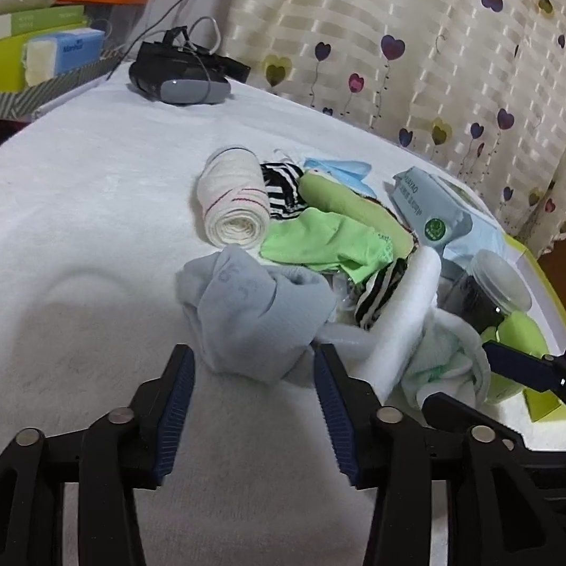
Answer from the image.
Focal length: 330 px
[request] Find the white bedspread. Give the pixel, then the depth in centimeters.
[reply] (42,253), 17.1 cm
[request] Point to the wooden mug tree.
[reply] Wooden mug tree not visible.
